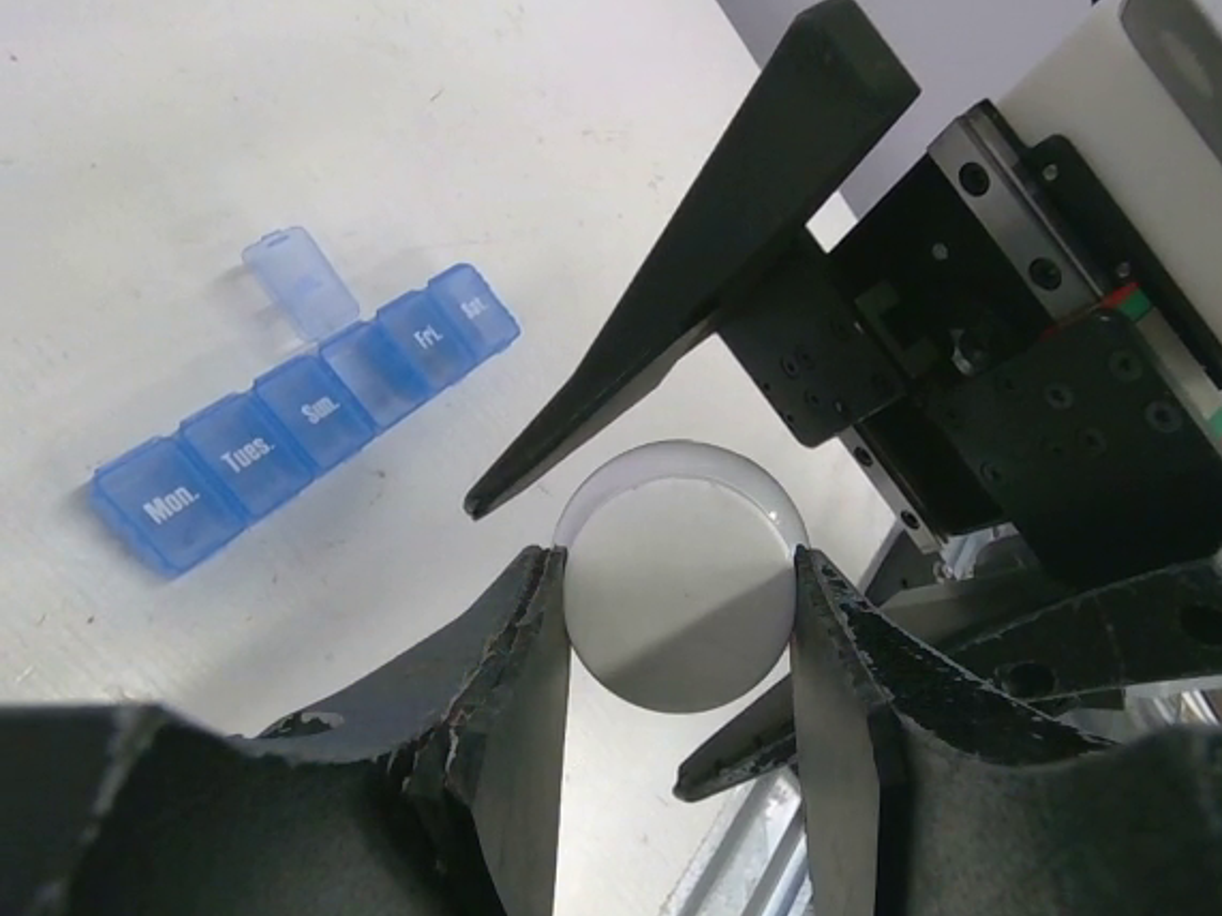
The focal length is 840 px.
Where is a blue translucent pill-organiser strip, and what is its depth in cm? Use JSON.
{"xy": [182, 491], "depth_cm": 25.9}
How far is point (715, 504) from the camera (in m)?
0.136
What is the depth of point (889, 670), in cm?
8.9
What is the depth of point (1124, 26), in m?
0.113
